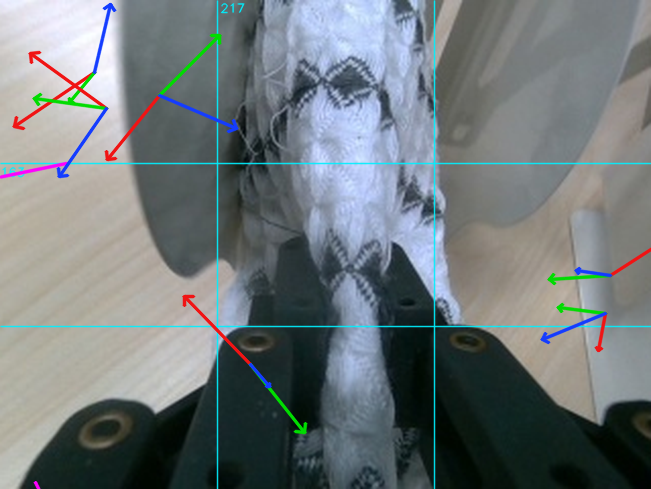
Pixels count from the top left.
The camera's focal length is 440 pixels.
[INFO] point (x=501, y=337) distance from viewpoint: 8.2 inches
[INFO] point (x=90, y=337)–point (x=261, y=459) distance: 6.7 inches
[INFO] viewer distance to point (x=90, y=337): 7.4 inches
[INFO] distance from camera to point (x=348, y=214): 3.3 inches
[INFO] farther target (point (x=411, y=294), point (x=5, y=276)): point (x=5, y=276)
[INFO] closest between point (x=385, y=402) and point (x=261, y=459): point (x=261, y=459)
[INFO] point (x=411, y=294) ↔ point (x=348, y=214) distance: 0.7 inches
